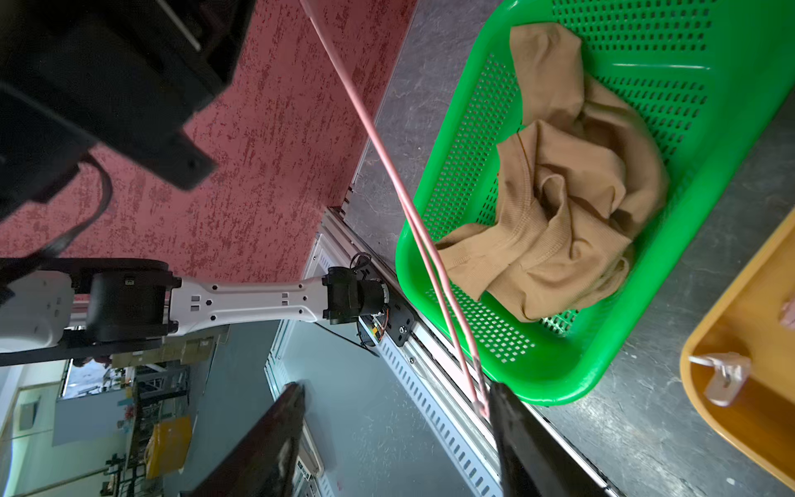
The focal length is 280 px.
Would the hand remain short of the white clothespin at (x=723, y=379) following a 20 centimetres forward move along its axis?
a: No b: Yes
a

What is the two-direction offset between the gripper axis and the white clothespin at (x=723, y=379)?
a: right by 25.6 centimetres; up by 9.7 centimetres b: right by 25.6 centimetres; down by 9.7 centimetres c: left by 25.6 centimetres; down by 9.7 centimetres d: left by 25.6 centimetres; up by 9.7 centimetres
b

